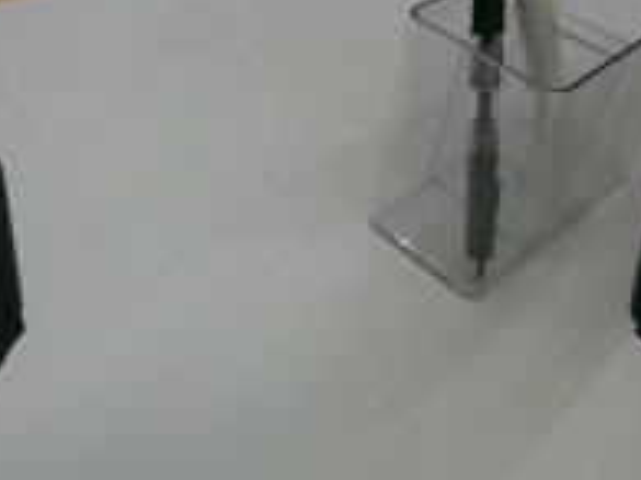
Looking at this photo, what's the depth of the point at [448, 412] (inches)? Somewhere near 10.2 inches.
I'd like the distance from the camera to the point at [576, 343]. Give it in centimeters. Maybe 28.5 centimeters.
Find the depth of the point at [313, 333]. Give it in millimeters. It's 276 millimeters away.
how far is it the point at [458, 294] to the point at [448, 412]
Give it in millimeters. 55 millimeters
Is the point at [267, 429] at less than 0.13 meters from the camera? no
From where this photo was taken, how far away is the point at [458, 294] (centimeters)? Around 29.5 centimeters.
